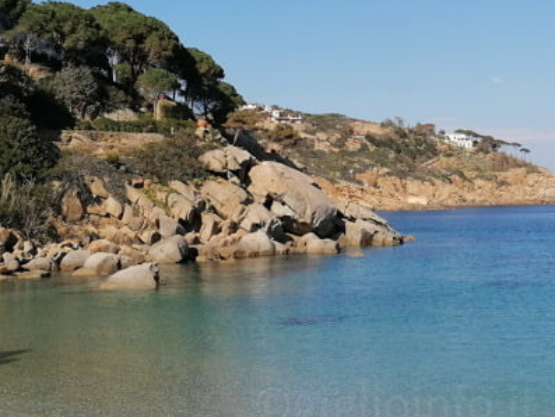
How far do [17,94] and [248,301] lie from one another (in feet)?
93.9

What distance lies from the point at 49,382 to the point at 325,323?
8.82 meters

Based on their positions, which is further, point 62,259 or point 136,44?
point 136,44

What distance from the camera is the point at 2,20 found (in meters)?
55.1

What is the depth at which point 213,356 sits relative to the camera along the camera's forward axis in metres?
20.2

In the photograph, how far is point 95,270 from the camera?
127ft

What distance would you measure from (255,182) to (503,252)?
15732 millimetres

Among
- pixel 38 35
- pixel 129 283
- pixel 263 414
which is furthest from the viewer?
pixel 38 35

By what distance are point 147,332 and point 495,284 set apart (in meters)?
15.2

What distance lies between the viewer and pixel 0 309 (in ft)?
94.0

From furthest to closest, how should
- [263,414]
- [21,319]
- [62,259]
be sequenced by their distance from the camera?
[62,259]
[21,319]
[263,414]

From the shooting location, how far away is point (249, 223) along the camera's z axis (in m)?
48.4

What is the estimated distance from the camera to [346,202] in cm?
6163

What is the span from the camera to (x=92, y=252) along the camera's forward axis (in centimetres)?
4110

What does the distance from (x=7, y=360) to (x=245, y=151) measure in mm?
33571

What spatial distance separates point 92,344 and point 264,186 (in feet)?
99.4

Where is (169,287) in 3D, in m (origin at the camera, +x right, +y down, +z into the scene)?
(-4.17, 3.16, 34.04)

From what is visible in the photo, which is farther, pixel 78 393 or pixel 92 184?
pixel 92 184

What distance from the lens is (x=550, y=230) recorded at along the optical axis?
70795 mm

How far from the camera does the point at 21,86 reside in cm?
5342

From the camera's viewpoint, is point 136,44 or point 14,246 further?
point 136,44

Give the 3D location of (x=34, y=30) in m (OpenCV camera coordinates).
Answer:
(-15.06, -11.20, 55.59)

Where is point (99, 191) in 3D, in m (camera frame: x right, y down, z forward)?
(-9.22, -0.89, 46.02)
